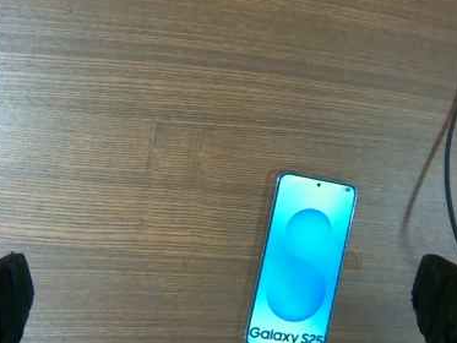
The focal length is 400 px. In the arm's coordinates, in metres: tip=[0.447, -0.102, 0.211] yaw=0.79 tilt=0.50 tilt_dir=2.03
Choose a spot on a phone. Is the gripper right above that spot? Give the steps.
Phone: pixel (315, 202)
Spot straight below the gripper: (176, 179)
Gap right in the image ≈ 0.114 m
Gap up in the image ≈ -0.019 m
Image right, in the arm's axes = (cos(yaw), sin(yaw)) = (cos(0.79), sin(0.79)) = (0.704, 0.710)
Image up, in the arm's axes = (-sin(yaw), cos(yaw)) = (-0.710, 0.704)
Move = gap right × image right + gap up × image up = 0.114 × (0.704, 0.710) + (-0.019) × (-0.710, 0.704) = (0.094, 0.068) m
Goal = tip + move = (0.447, -0.102) + (0.094, 0.068) = (0.541, -0.034) m
Distance to move = √(0.094² + 0.068²) = 0.116 m
Lined up (within 0.02 m)? 0.116 ≥ 0.02, so no
